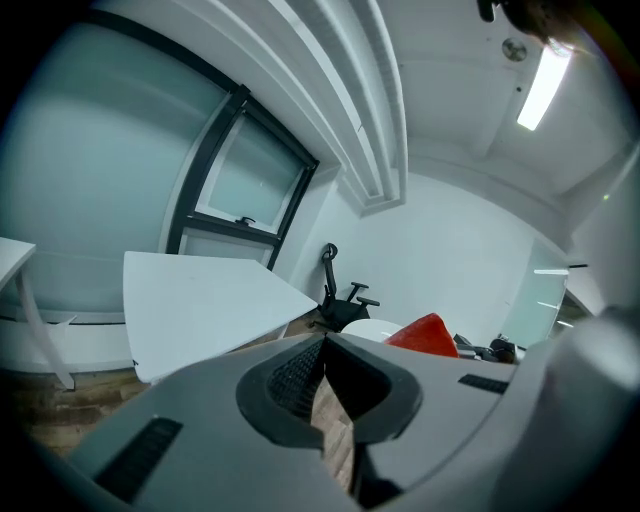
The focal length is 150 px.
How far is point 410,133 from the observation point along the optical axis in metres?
1.800

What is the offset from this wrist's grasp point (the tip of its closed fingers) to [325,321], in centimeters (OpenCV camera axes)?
(5.3, 78.5, 175.3)

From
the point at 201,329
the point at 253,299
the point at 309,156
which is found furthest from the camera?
the point at 309,156

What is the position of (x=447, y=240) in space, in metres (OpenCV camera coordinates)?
(1.527, -0.198, 1.504)

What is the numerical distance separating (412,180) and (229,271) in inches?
92.12

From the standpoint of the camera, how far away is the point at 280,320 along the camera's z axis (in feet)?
1.786

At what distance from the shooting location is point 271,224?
4.397 feet

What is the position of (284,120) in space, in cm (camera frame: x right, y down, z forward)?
(-26.0, -98.1, 85.0)

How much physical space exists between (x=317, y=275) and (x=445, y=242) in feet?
5.312

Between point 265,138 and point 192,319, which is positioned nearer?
point 192,319

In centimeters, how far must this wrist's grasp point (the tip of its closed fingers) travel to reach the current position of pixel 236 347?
39.4

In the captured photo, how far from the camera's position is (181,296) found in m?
0.388

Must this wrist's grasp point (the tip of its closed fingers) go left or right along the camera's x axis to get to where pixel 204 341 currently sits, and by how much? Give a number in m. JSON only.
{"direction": "left", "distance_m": 0.305}

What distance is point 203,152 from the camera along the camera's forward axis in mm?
614

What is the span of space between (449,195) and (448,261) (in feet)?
2.826

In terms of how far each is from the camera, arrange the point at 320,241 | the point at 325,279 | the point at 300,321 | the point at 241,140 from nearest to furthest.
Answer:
the point at 241,140
the point at 320,241
the point at 300,321
the point at 325,279

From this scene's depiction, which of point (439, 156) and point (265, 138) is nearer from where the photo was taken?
point (265, 138)

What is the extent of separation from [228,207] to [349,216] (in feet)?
4.451

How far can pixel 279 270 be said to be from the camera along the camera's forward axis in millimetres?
1418

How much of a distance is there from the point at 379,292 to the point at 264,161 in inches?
73.88

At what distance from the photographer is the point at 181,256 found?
1.958 feet

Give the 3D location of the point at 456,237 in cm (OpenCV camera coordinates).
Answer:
(163.3, -23.4, 145.1)

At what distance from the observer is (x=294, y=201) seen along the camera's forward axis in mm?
1352

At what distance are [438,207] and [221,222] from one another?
2307 mm

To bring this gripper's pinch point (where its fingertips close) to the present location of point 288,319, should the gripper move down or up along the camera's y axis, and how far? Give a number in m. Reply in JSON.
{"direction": "down", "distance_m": 0.199}

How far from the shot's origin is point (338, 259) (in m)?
2.038

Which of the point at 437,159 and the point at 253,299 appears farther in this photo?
the point at 437,159
